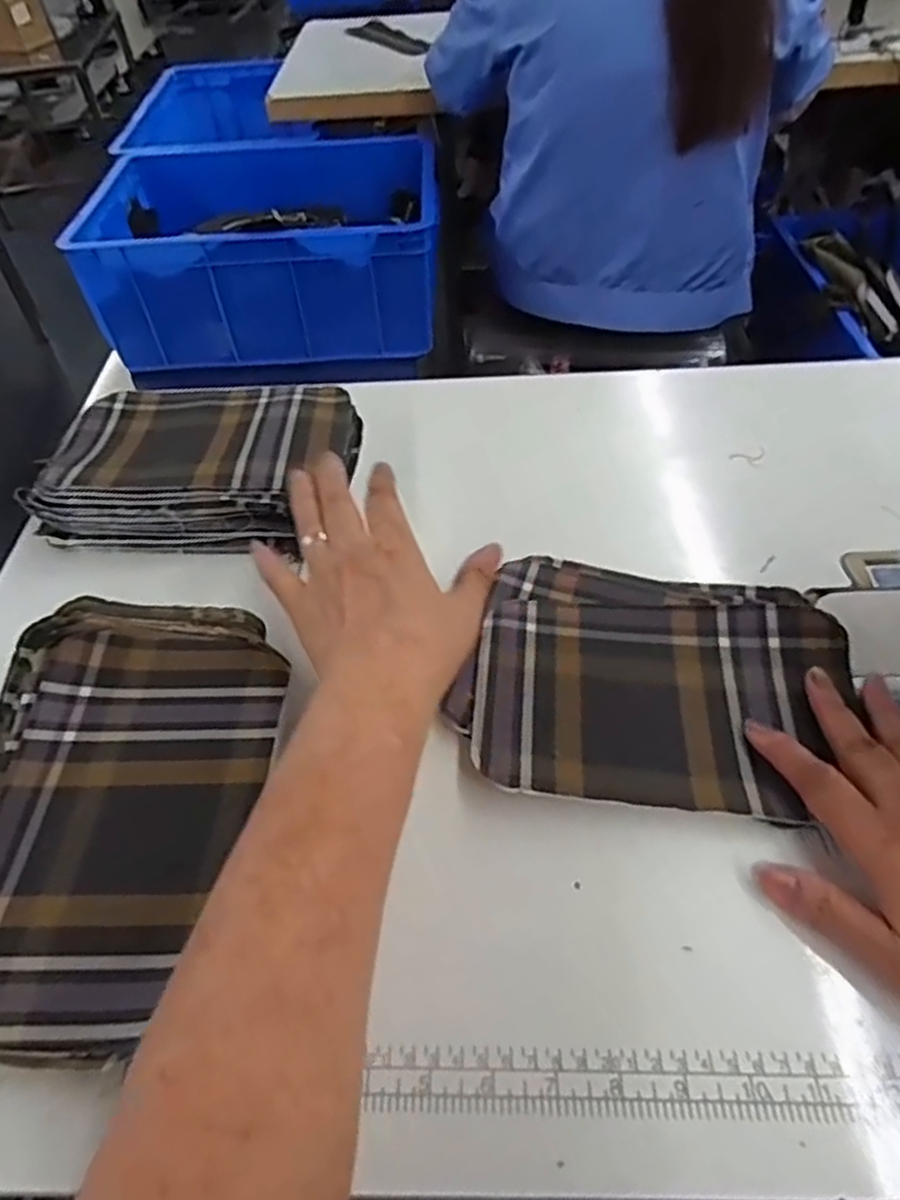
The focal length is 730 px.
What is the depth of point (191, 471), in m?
0.50
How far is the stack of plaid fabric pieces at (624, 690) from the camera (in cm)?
39.7
